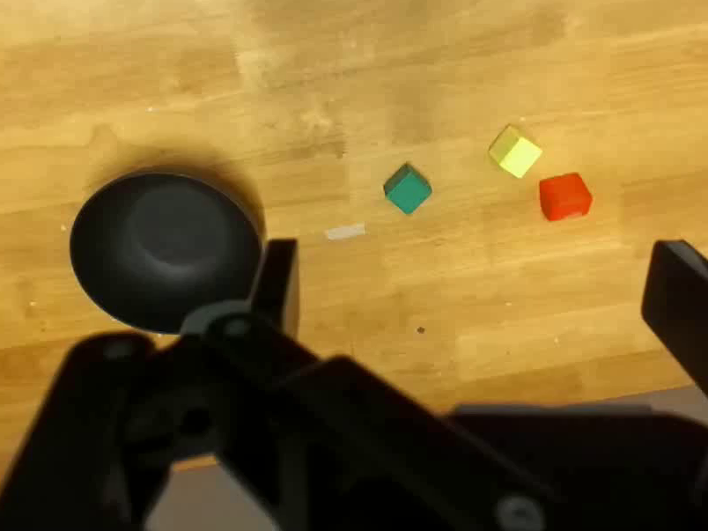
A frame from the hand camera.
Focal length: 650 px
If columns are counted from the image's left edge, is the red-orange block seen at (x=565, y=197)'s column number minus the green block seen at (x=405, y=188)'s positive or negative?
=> positive
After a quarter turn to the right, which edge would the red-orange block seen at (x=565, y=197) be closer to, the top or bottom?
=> bottom
